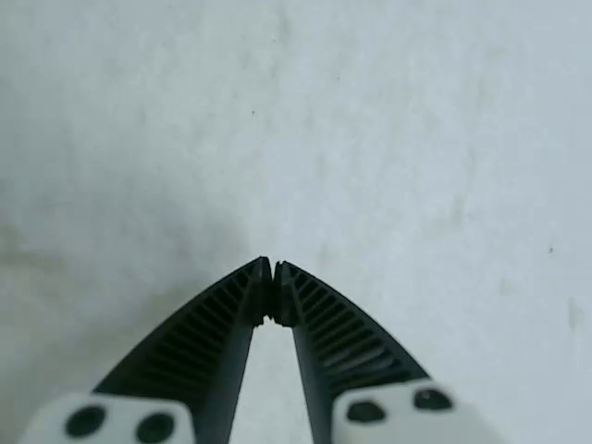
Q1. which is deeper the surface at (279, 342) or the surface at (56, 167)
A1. the surface at (279, 342)

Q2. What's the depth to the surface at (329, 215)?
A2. 0.172 metres

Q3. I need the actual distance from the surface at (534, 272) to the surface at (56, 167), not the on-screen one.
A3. 0.224 metres

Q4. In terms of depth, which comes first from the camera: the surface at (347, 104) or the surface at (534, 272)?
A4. the surface at (347, 104)

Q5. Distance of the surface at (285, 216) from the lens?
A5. 0.164 metres

